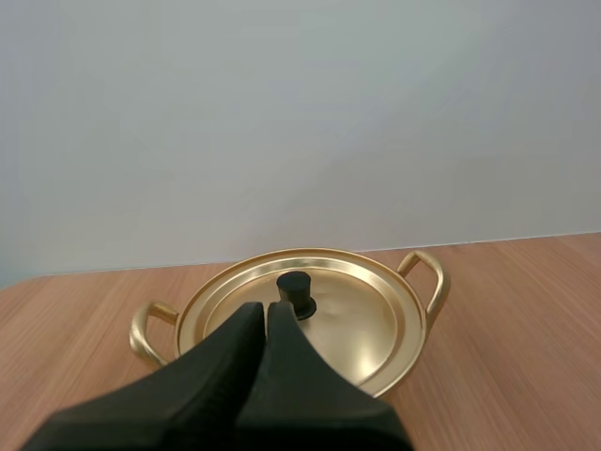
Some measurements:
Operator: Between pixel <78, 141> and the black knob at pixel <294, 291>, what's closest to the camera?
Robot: The closer one is the black knob at pixel <294, 291>.
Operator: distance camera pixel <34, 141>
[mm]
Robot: Maybe 369 mm.
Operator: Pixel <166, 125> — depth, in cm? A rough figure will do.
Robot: Roughly 37 cm from the viewpoint.
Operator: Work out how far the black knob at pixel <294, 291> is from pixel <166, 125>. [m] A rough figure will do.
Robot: Approximately 0.24 m.
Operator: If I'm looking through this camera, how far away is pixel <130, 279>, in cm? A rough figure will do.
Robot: It's roughly 43 cm from the lens.
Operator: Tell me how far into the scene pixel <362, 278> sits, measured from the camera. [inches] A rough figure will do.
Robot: Somewhere near 12 in.
